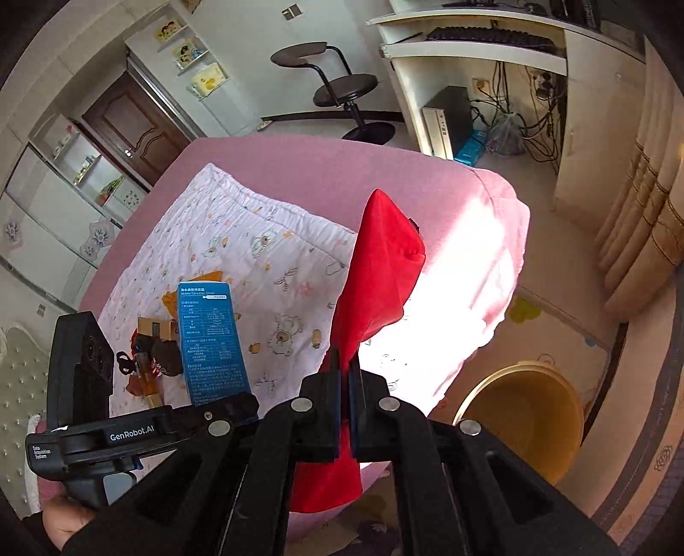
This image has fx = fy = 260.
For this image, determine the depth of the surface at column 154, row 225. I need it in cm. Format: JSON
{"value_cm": 86.3}
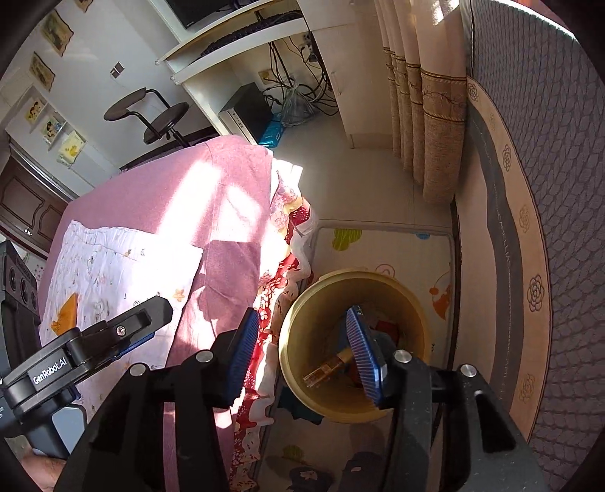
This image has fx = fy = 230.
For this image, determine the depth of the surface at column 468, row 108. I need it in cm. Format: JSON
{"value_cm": 32.1}
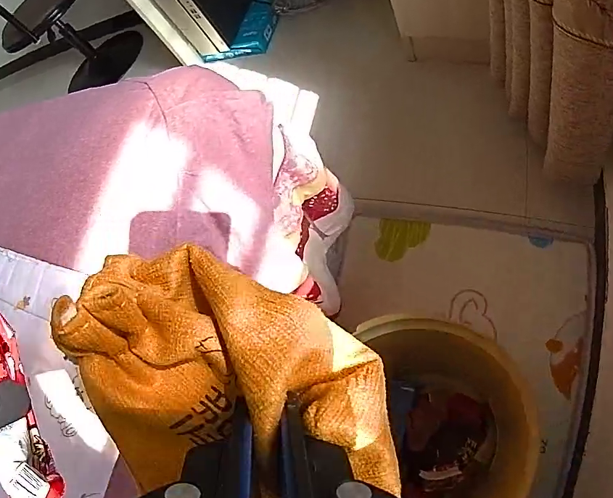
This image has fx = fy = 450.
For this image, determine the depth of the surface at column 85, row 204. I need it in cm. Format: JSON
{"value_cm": 35.4}
